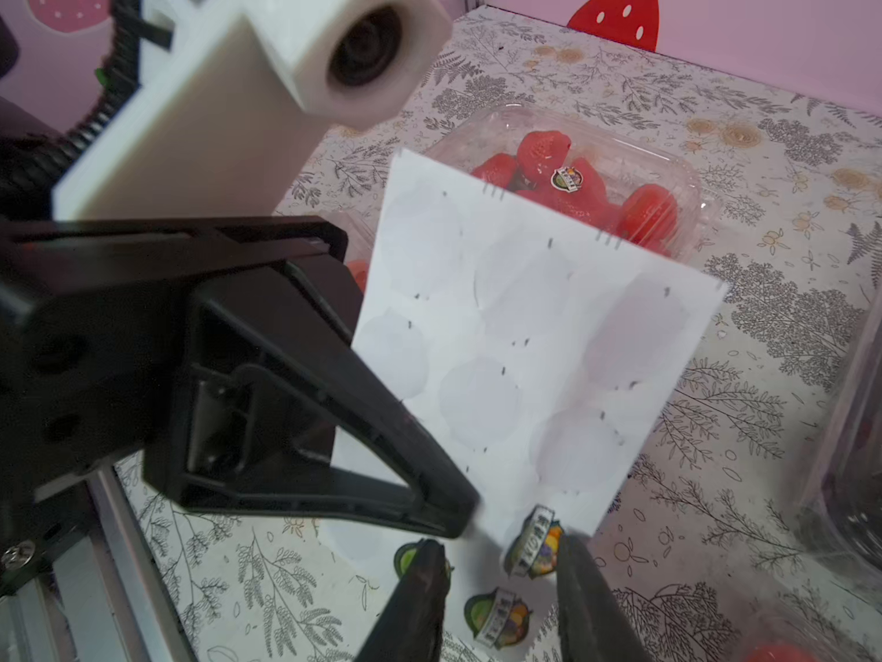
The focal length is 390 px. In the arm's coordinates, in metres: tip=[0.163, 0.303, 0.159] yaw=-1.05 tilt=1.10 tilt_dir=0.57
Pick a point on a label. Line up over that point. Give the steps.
Label: at (490, 631)
Going straight down, the gripper lands at: (502, 569)
Gap right in the picture ≈ -0.005 m
Gap up in the picture ≈ -0.012 m
Picture right, in the arm's axes = (cos(yaw), sin(yaw)) = (cos(-1.05), sin(-1.05)) = (0.498, -0.867)
Picture up, in the arm's axes = (-sin(yaw), cos(yaw)) = (0.867, 0.498)
Move = gap right × picture right + gap up × picture up = -0.005 × (0.498, -0.867) + (-0.012) × (0.867, 0.498) = (-0.013, -0.002) m
Target = tip + move = (0.163, 0.303) + (-0.013, -0.002) = (0.150, 0.301) m
Length of the move = √((-0.013)² + (-0.002)²) = 0.013 m
Already lined up (within 0.02 m)? 0.013 < 0.02, so yes
